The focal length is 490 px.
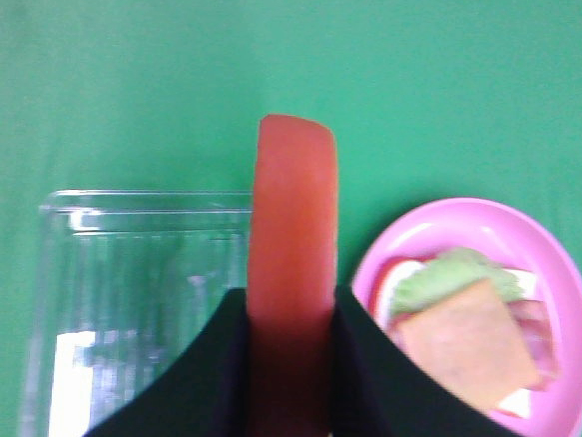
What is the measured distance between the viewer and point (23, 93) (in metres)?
0.314

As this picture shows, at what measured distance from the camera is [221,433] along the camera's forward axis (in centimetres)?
6.9

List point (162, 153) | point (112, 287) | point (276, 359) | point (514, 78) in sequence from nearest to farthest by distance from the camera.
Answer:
1. point (276, 359)
2. point (112, 287)
3. point (162, 153)
4. point (514, 78)

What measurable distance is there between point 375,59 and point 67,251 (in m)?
0.269

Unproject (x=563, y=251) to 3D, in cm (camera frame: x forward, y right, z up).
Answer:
(38.9, 21.1, -2.5)

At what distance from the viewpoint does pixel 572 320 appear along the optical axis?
39.6 centimetres

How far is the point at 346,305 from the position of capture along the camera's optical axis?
0.106 m

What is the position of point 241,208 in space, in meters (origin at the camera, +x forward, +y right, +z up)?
(0.341, -0.035, 0.007)

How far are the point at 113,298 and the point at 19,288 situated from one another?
0.176 ft

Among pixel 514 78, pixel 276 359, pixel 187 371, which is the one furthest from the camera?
pixel 514 78

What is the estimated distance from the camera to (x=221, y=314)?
0.102 meters

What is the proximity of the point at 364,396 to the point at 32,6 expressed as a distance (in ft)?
1.149

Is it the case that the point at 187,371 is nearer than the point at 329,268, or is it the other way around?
the point at 187,371

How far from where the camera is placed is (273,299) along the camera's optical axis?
0.345 ft

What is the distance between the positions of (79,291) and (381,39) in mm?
294

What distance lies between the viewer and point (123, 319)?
31.4 centimetres

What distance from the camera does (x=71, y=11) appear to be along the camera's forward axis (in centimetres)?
33.0

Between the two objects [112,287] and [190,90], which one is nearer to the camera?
[112,287]

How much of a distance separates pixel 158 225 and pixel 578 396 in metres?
0.332

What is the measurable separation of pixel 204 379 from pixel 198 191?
0.879 ft

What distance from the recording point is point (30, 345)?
0.297 metres

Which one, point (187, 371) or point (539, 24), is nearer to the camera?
point (187, 371)

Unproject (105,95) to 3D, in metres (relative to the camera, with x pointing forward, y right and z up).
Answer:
(0.329, -0.125, 0.083)
